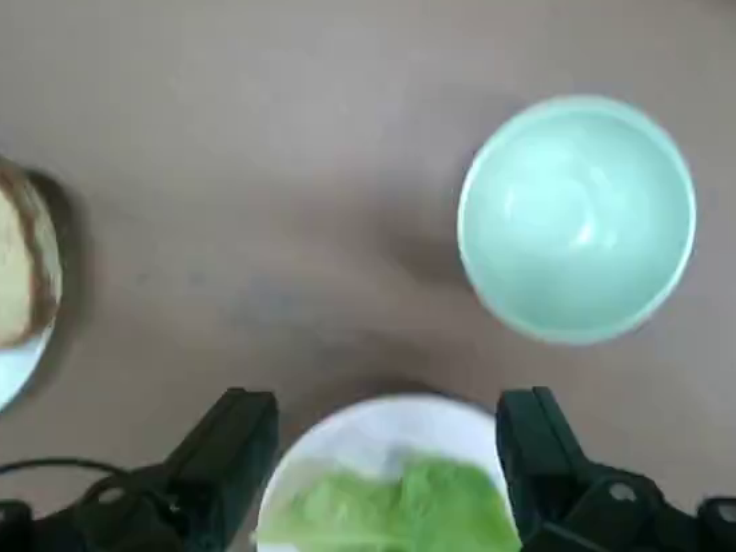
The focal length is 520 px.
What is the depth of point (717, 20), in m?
0.302
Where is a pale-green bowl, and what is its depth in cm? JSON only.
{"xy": [577, 203], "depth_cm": 30.0}
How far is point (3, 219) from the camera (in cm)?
25.9
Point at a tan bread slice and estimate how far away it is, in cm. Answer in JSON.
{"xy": [26, 263], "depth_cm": 26.9}
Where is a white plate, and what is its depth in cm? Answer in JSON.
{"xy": [368, 437], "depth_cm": 31.9}
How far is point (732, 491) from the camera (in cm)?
33.8
